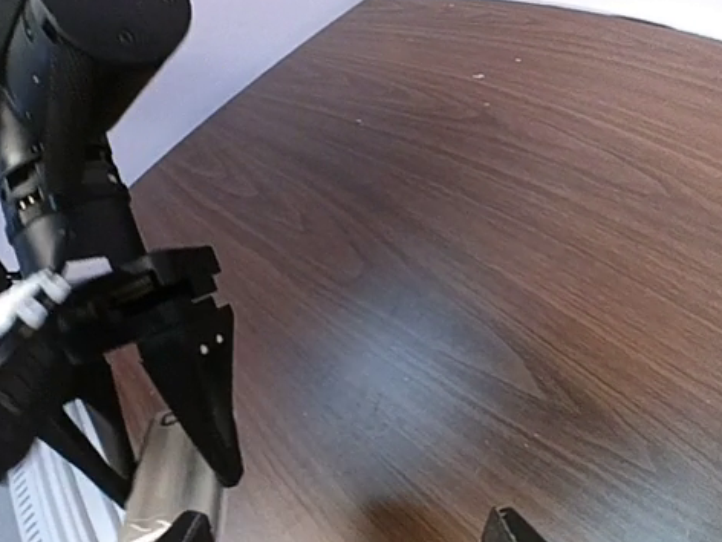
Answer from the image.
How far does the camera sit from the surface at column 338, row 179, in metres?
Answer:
0.503 metres.
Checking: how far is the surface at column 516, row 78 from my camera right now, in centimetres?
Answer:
49.8 centimetres.
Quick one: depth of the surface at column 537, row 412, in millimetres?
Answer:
291 millimetres.
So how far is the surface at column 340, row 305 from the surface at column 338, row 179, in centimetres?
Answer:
15.3 centimetres.
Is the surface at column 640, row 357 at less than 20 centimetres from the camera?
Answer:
Nope.
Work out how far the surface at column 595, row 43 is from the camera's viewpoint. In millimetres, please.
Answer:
489 millimetres.
